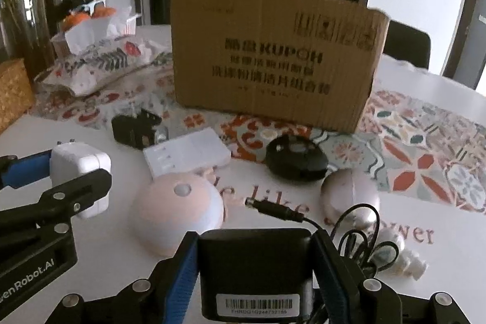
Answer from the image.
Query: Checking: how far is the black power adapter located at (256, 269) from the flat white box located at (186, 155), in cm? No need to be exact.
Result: about 15 cm
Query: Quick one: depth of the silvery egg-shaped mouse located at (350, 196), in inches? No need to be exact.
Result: about 7 in
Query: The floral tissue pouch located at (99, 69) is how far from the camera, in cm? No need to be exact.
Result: about 34 cm
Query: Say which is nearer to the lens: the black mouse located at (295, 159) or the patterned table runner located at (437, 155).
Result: the black mouse
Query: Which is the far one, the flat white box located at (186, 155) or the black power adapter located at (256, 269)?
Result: the flat white box
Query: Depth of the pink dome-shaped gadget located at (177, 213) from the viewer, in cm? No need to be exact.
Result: about 16 cm
